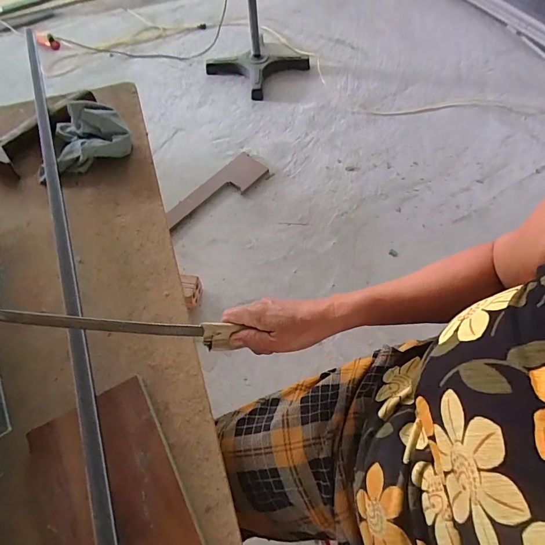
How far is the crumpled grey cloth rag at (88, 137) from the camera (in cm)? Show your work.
Endpoints: (53, 137), (131, 137)
True span ≈ 13.7 cm
Span in the image = 131 - 53 = 78 px
Focal length ≈ 360 px
Depth = focal length * true span / span in the image = 360 * 13.7 / 78 = 63.2 cm
